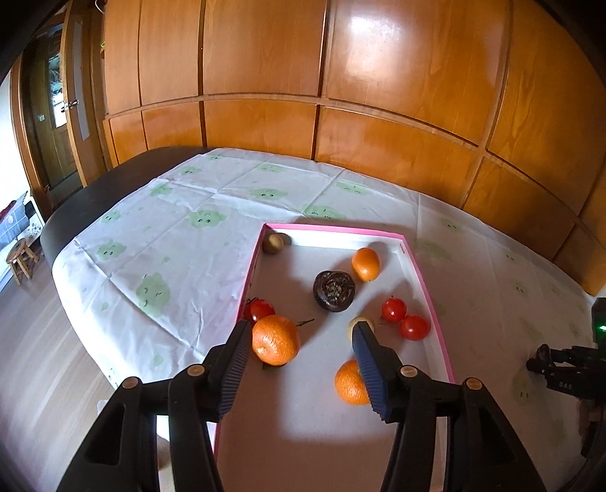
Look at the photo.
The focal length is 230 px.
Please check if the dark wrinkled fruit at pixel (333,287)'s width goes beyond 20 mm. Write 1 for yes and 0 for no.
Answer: 1
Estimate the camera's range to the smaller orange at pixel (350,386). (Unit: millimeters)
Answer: 149 mm
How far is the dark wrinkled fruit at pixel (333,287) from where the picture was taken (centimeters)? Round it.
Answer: 22 cm
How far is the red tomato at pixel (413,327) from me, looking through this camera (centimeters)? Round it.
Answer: 20 cm
